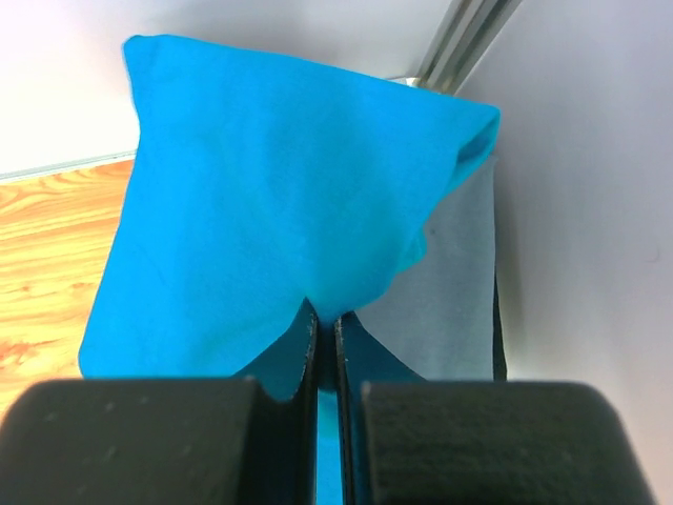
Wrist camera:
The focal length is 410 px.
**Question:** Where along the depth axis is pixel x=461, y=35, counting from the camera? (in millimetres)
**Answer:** 307

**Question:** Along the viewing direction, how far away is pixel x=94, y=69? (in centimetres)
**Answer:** 27.8

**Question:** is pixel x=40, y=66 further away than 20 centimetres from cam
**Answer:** yes

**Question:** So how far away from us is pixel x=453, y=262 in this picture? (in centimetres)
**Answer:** 27.7

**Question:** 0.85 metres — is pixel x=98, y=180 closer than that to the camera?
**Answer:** yes

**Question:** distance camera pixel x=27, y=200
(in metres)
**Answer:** 0.352

